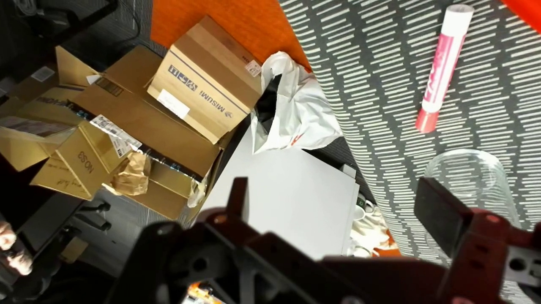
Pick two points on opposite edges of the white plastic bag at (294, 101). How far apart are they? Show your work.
Real span ≈ 32.0 cm
Endpoints: (291, 58), (298, 148)
Span in the image = √((298 − 291)² + (148 − 58)²) = 90 px
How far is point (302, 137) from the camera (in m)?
1.062
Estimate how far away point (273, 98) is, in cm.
101.8
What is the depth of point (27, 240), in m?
1.286
